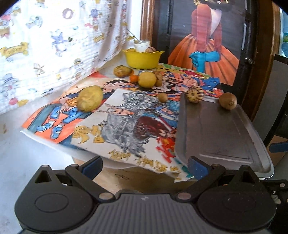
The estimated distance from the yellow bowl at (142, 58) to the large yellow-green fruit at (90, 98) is 42 cm.
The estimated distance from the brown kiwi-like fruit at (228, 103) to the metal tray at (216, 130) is 12 cm.
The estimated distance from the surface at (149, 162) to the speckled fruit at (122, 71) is 42 cm.
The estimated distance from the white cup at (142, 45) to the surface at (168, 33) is 44 cm.
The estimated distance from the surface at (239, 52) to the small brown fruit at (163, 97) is 98 cm.
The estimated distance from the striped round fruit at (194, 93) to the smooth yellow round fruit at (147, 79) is 16 cm.
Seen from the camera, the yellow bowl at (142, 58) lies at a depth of 58 cm.
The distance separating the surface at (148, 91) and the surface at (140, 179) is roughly 28 cm.
